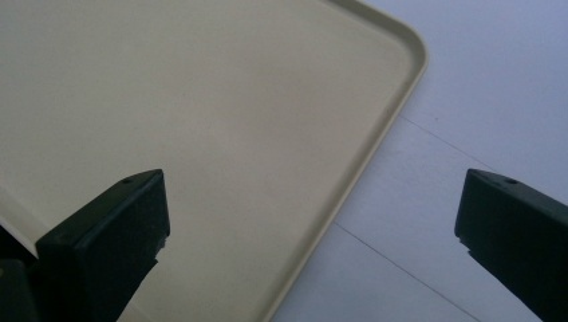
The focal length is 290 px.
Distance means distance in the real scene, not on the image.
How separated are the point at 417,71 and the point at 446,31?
5.8 cm

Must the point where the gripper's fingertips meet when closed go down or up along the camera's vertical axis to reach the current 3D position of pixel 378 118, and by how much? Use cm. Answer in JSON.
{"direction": "up", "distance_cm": 3.5}

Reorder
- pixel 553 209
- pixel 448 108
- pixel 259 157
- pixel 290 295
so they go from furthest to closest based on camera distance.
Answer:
1. pixel 448 108
2. pixel 259 157
3. pixel 290 295
4. pixel 553 209

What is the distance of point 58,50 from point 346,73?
210 mm

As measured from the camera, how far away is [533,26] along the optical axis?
0.24 metres

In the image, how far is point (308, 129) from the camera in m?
0.19

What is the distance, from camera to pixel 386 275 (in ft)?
0.52

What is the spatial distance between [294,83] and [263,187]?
0.08 m

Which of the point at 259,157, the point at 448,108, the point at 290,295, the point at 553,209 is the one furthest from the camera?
the point at 448,108

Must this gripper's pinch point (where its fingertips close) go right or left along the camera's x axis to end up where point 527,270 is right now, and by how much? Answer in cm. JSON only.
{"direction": "right", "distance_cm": 4.9}

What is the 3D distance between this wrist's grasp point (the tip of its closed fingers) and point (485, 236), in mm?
59

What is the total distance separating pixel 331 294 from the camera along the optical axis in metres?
0.15

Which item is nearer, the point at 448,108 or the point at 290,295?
the point at 290,295

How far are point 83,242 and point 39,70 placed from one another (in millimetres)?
214

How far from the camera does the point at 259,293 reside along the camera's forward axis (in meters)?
0.15

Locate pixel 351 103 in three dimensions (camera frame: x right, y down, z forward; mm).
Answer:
(47, -39, 201)

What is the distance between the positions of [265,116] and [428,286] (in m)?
0.14

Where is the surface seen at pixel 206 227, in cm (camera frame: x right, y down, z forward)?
(-4.3, 3.8, 16.5)

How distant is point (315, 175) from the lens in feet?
0.59

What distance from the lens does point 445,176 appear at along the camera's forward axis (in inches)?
7.24

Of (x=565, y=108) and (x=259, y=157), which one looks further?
(x=565, y=108)

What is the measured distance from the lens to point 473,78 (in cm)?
21.6

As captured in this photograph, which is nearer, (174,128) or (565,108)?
(174,128)

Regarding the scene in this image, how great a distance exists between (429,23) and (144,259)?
26.2cm

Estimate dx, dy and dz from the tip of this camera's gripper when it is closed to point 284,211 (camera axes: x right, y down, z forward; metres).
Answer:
(-0.008, 0.023, 0.058)

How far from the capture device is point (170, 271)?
0.16m

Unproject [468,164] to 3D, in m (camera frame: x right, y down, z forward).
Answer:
(0.120, 0.002, 0.188)
